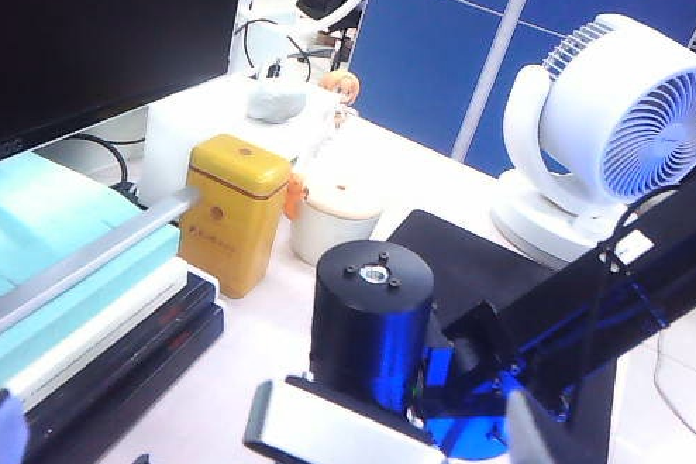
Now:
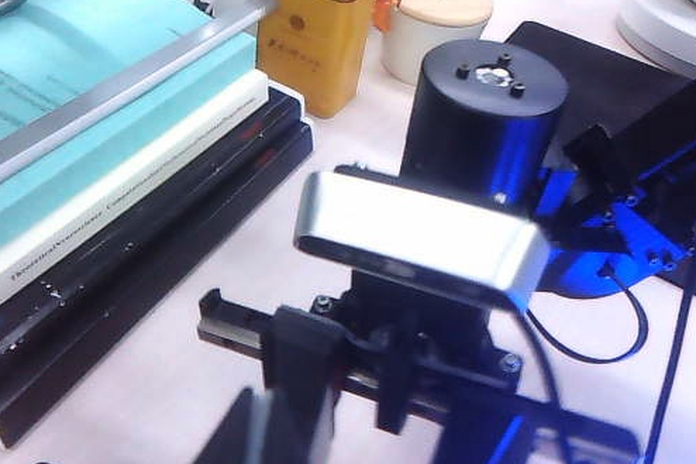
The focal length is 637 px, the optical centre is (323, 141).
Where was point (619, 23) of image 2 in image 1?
[492, 214]
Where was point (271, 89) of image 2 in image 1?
[189, 274]
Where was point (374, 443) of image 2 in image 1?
out of view
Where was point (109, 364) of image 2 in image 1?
out of view
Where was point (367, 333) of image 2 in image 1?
out of view
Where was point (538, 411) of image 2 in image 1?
out of view
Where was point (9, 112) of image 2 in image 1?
out of view
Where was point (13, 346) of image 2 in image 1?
out of view
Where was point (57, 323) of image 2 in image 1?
out of view
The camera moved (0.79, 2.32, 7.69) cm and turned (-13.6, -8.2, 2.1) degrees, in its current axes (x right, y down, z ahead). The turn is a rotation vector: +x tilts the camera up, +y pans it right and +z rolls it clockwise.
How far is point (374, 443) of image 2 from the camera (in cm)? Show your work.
Same point in image 1: out of view, so can't triangulate
Estimated depth: about 34.0 cm
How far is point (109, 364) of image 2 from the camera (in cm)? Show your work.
Same point in image 1: out of view, so can't triangulate
Estimated depth: about 35.4 cm
